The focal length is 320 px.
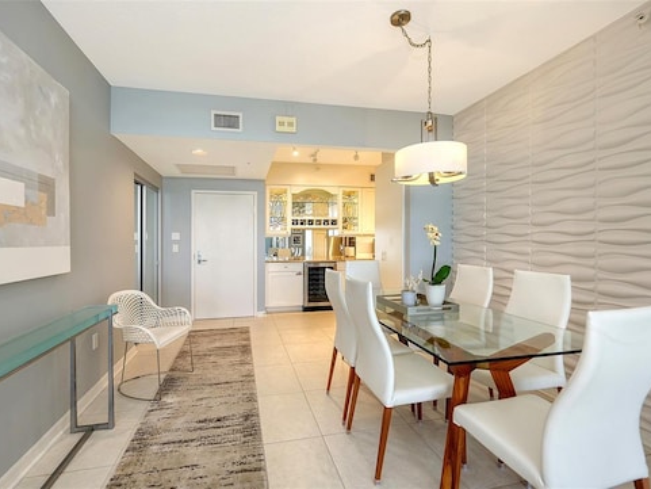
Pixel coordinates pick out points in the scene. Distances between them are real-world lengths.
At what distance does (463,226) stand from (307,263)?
101 inches

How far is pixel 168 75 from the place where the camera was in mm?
2606

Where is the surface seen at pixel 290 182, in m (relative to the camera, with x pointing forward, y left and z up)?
(5.53, 0.63, 1.09)

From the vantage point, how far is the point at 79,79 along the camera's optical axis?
7.17 feet

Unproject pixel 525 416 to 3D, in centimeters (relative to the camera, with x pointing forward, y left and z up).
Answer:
(137, -84, -72)

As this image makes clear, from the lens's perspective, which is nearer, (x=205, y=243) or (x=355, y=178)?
(x=205, y=243)

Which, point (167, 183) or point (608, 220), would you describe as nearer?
point (608, 220)

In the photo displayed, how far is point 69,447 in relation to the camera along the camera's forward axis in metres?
1.80

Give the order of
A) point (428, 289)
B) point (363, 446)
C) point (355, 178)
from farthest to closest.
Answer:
point (355, 178) → point (428, 289) → point (363, 446)

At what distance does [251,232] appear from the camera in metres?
4.86

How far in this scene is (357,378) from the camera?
6.81ft

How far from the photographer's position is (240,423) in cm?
209

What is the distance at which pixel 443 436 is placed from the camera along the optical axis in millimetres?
2007

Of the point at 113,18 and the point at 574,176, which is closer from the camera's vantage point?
the point at 113,18

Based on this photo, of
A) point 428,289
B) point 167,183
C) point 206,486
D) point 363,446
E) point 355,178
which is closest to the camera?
point 206,486

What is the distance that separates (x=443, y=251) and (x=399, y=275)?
56 centimetres

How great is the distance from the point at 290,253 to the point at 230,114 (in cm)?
300

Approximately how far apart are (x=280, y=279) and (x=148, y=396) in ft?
9.65

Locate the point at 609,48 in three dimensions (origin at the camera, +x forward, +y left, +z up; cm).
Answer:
(218, -186, 129)

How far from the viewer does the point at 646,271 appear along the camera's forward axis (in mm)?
1990

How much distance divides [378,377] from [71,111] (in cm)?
259

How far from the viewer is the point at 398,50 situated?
236cm

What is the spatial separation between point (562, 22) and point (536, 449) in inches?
98.6
